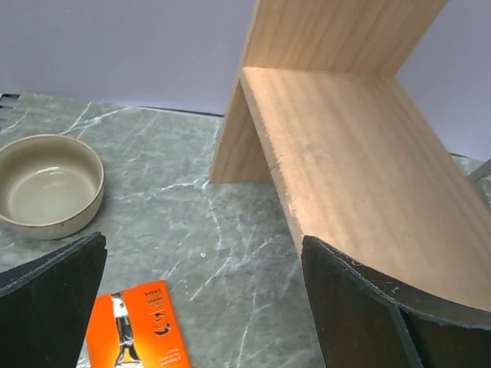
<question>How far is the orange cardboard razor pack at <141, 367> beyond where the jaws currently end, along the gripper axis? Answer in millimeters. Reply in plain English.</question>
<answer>Still 12 mm.</answer>
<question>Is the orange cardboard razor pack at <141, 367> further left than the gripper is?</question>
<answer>yep</answer>
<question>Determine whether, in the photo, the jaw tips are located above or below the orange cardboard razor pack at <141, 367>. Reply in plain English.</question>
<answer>In the photo, the jaw tips are above the orange cardboard razor pack at <141, 367>.</answer>
